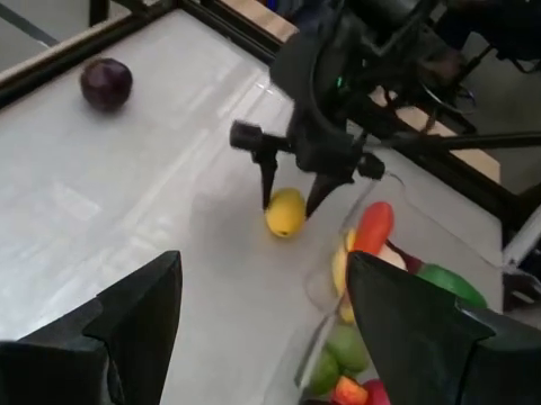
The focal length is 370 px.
Q: A point further along the ray from the purple fruit at [106, 78] past the carrot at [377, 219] lies on which side of the carrot, right or left?
A: Right
Q: If a scanner swept across the photo starting from its right edge, which would it reach first, the purple fruit at [106, 78] or the carrot?
A: The carrot
